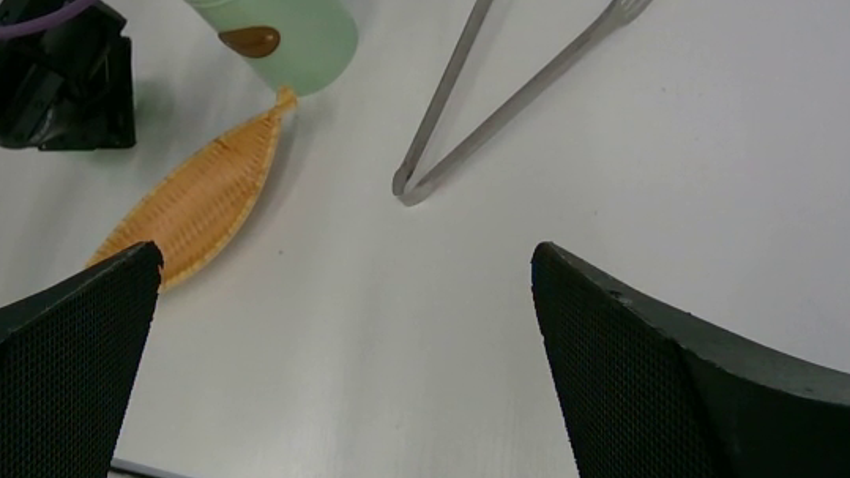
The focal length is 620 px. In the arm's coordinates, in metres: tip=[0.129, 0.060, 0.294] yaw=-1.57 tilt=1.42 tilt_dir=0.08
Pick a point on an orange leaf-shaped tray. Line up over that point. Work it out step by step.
Orange leaf-shaped tray: pixel (196, 209)
Spot straight below the gripper: (545, 415)
Gap right in the picture ≈ -0.283 m
Gap up in the picture ≈ 0.191 m
Picture right, in the arm's axes = (cos(yaw), sin(yaw)) = (cos(-1.57), sin(-1.57)) = (0.001, -1.000)
Picture up, in the arm's axes = (-sin(yaw), cos(yaw)) = (1.000, 0.001)
Move = gap right × picture right + gap up × picture up = -0.283 × (0.001, -1.000) + 0.191 × (1.000, 0.001) = (0.191, 0.283) m
Target = tip + move = (0.129, 0.060) + (0.191, 0.283) = (0.320, 0.343) m
Length of the move = √(0.191² + 0.283²) = 0.341 m
Lined up before moving (within 0.02 m)? 0.341 ≥ 0.02, so no
